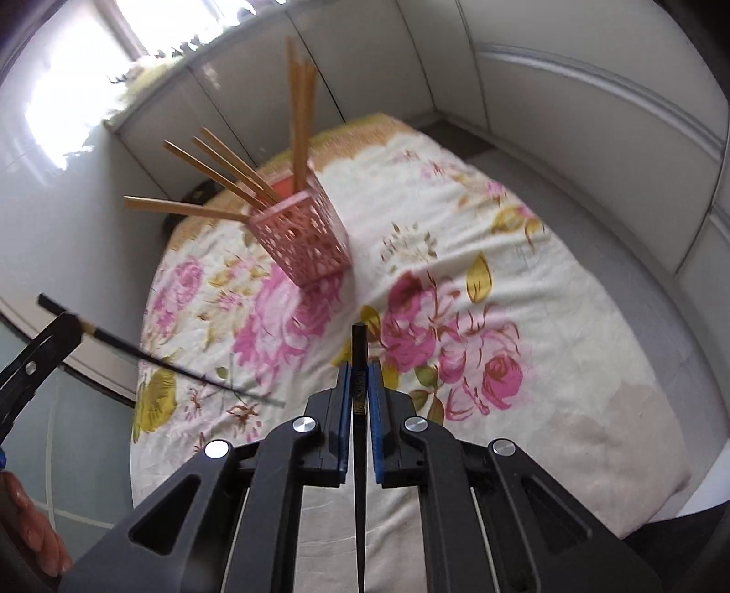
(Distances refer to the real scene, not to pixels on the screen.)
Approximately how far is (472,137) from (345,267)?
0.995 meters

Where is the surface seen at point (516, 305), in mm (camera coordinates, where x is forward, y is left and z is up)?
(202, -126, -3)

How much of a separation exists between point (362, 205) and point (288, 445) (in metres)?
0.334

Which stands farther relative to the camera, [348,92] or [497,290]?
[348,92]

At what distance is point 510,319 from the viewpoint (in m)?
0.199

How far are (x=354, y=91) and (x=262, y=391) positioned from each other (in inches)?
43.61

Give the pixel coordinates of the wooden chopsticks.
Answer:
[215, 173]

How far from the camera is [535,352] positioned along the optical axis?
0.176m

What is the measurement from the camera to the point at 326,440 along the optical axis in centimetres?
7.7

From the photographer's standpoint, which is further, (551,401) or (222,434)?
(222,434)

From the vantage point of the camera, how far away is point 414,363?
0.213 metres

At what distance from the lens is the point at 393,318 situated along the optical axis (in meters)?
0.243

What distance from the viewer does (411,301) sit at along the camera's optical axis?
24.6cm

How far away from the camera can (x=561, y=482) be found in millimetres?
118

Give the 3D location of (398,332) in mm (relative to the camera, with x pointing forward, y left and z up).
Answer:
(234, -32, -25)

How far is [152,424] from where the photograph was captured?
0.903ft

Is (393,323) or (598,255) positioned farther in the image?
(598,255)

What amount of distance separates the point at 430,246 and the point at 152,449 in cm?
41.9
